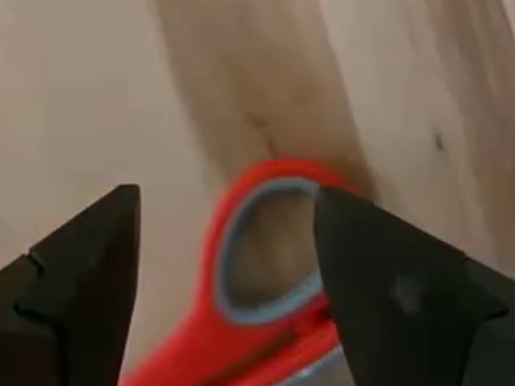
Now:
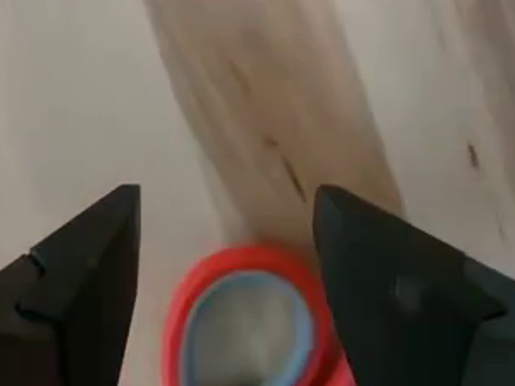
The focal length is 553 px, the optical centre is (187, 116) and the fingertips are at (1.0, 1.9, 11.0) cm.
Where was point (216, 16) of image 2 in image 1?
[214, 13]
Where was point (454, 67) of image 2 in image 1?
[425, 66]
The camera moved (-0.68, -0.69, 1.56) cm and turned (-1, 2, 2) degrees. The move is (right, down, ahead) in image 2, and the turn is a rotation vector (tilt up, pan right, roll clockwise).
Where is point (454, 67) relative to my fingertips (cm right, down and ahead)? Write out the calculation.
In image 1: (425, 66)
Lens distortion: small
Corrected for the turn = (425, 66) rotated by (1, -2, -2) degrees = (401, 49)
Shift in x = 401 - 454 = -53 px
Pixels from centre = 401 - 187 = 214 px
Depth = (focal length * move right - pixels from centre * move ahead) / shift = (553 * (-0.68) - 214 * 1.56) / (-53) = (-376.04 - 333.84) / (-53) = -709.88 / (-53) = 13.4 cm
Right of the camera = (x - centre x) * depth / focal length = (454 - 187) * 13.4 / 553 = 6.5 cm
Down from the camera = (y - centre y) * depth / focal length = (67 - 116) * 13.4 / 553 = -1.2 cm
From the fingertips = (right, down, depth) - fingertips = (6.5, -1.2, 13.4) - (1.0, 1.9, 11.0) = (5.5, -3.1, 2.4) cm
Between the fingers? no
